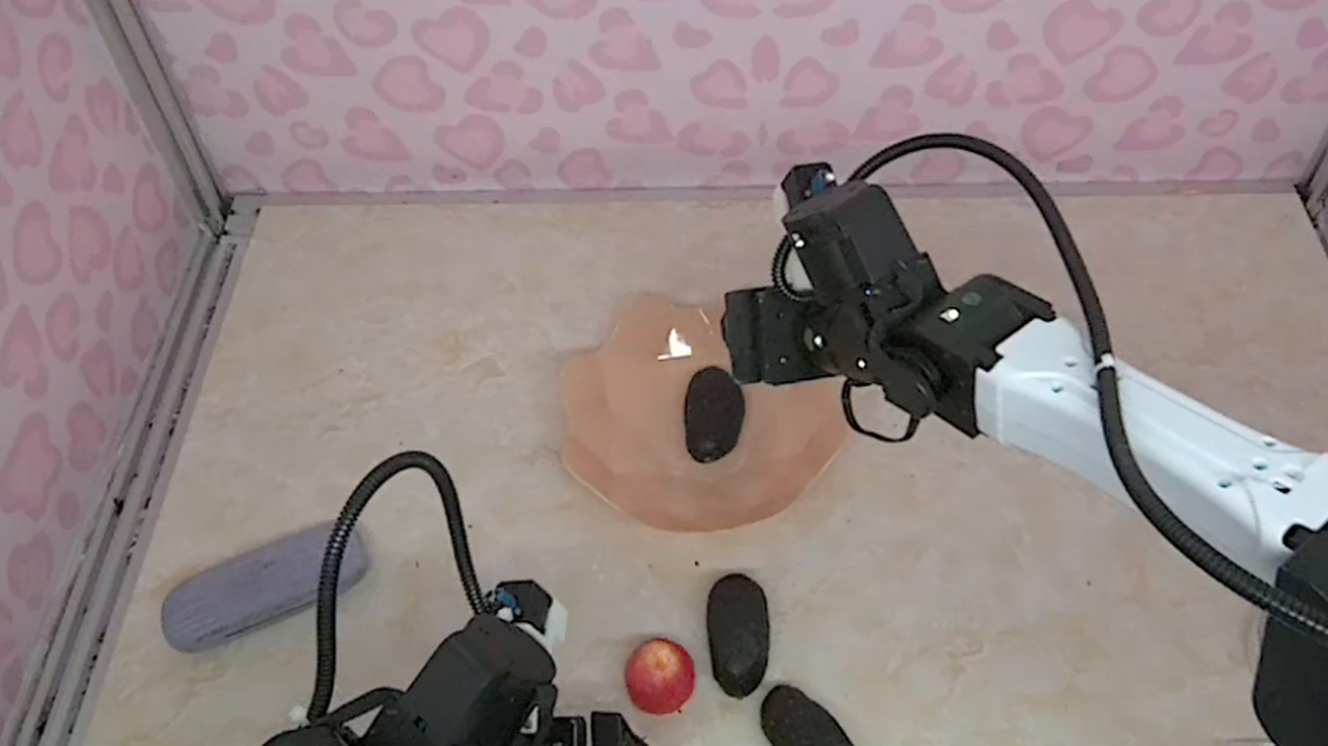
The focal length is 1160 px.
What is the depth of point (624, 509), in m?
0.944
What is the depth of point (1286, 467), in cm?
52.1
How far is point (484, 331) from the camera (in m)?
1.123
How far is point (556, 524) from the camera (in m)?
0.994
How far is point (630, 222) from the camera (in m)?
1.217
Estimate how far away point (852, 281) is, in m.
0.688
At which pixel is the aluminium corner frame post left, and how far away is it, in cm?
(163, 75), 113.2 cm
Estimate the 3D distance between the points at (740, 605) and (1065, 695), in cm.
25.8
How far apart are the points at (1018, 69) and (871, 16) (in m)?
0.167
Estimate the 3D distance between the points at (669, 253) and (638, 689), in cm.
46.8
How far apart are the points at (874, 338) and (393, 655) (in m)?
0.486
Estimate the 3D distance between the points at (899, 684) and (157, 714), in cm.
57.2
